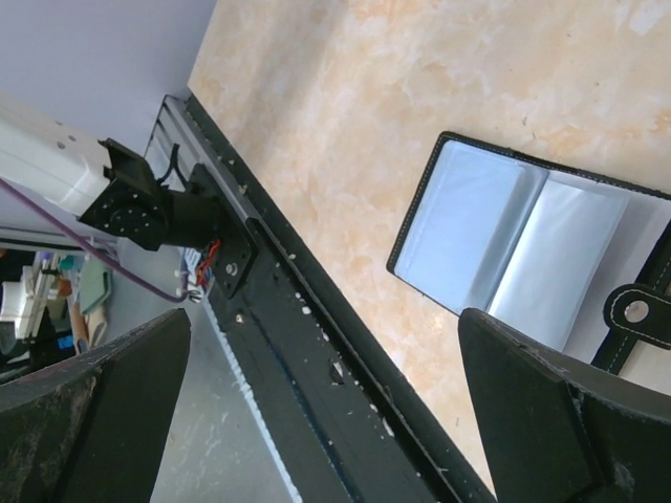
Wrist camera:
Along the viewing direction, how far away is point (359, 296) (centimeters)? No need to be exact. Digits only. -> 35
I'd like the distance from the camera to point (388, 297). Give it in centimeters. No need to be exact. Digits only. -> 33
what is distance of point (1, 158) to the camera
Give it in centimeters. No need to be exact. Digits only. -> 36
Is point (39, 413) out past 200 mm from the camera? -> Nope.
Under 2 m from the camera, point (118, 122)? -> Yep.
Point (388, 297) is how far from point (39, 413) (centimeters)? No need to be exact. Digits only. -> 27
